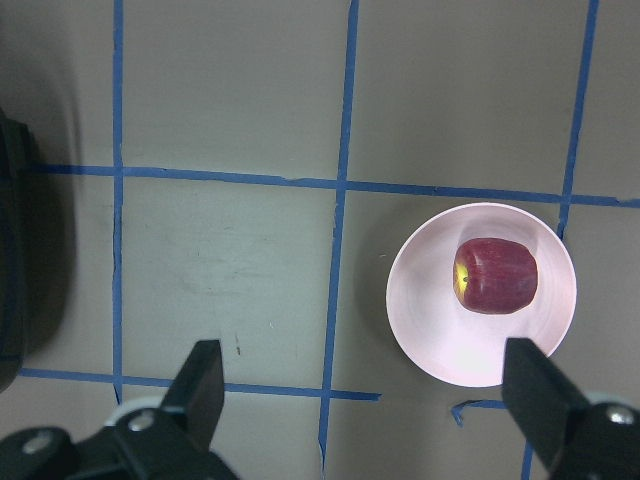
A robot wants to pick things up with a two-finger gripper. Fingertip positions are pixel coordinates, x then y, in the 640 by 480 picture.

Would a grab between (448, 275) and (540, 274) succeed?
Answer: Yes

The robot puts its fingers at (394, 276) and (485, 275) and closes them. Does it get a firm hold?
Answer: No

